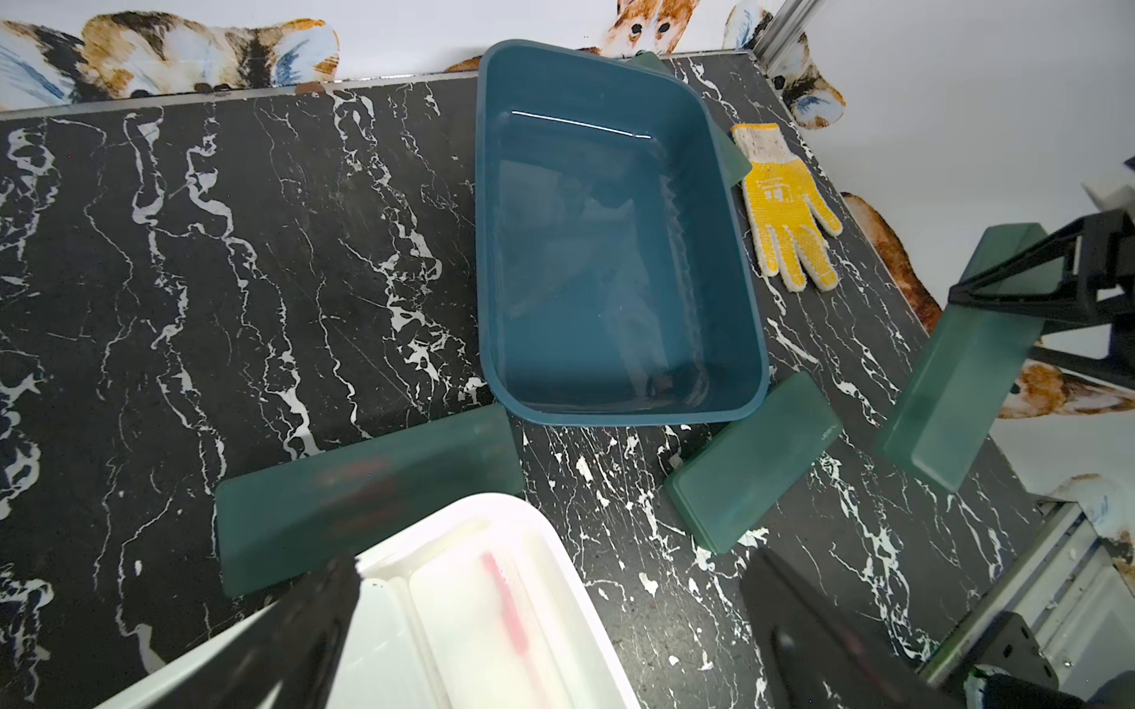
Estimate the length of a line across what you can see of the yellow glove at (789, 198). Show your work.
Actual size ~ 20.6 cm
Endpoints: (774, 123), (805, 269)
Size in pixels = sqrt((805 - 774)**2 + (269 - 123)**2) = 149 px
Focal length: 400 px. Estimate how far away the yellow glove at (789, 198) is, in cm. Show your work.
Depth = focal length * actual size / size in pixels = 400 * 20.6 / 149 = 55.3 cm
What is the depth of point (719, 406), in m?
0.345
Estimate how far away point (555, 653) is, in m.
0.283
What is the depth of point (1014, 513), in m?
0.466
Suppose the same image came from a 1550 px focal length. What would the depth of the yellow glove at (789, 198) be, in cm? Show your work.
Depth = focal length * actual size / size in pixels = 1550 * 20.6 / 149 = 214.3 cm
